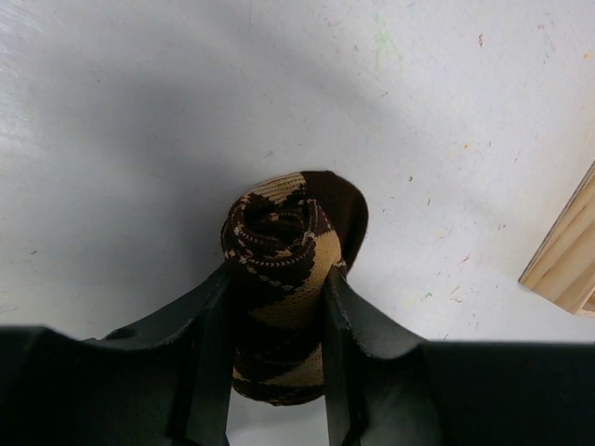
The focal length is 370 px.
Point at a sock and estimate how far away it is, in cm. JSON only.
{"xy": [298, 227], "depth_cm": 13.8}
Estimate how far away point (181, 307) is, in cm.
9.4
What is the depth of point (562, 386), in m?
0.03
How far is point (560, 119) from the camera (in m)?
0.25
